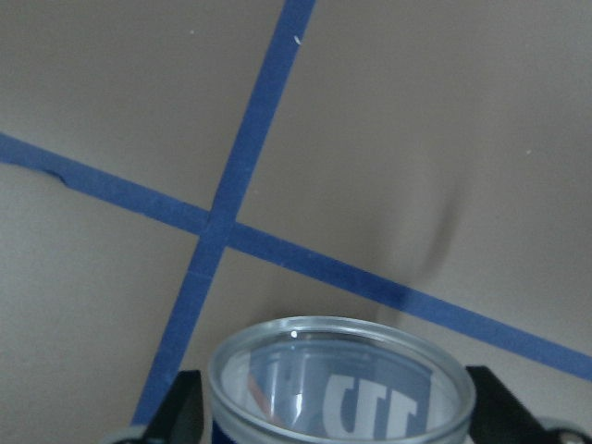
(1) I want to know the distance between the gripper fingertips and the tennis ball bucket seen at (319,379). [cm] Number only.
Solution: 0.4
